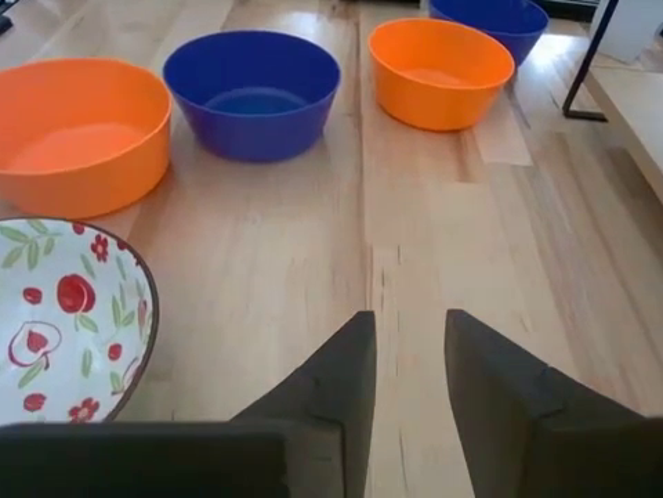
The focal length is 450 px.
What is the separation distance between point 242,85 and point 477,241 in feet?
0.734

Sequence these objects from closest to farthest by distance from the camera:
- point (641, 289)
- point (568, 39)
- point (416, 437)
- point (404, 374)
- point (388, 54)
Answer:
point (416, 437), point (404, 374), point (641, 289), point (388, 54), point (568, 39)

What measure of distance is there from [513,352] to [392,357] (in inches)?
5.84

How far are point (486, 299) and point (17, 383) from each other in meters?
0.226

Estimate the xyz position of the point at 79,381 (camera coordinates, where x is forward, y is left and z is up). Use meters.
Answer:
(0.200, 0.106, -0.056)

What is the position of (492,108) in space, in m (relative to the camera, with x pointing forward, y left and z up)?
(0.383, -0.141, 0.122)

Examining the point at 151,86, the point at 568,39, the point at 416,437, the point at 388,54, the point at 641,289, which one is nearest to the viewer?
the point at 416,437

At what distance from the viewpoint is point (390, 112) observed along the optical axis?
360 mm

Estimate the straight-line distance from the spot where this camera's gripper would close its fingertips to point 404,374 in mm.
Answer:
118

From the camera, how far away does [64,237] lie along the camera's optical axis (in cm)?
20.1

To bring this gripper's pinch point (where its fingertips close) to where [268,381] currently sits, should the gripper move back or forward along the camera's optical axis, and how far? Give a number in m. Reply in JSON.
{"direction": "forward", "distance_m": 0.105}

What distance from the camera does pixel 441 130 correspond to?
351 mm

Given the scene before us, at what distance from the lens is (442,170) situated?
0.323 metres

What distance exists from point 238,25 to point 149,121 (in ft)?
0.651

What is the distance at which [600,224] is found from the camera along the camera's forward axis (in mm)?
294

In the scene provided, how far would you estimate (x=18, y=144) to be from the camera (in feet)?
0.999

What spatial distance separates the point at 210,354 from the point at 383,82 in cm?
23.8

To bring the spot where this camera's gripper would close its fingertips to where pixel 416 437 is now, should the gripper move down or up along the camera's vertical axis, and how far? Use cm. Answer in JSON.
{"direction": "down", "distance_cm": 6.4}

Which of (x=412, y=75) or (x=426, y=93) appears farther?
(x=412, y=75)

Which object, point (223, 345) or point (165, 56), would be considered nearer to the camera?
point (223, 345)

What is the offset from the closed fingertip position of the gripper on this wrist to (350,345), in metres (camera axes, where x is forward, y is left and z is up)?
(-0.024, 0.017, 0.002)

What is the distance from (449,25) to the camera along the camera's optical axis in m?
0.382

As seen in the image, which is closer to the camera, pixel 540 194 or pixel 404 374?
pixel 404 374

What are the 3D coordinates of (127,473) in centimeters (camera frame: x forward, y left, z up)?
(3.8, 1.6, -1.8)

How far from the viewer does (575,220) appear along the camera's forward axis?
295 mm

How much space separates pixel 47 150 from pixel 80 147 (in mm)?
19

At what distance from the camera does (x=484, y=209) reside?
29.8 centimetres
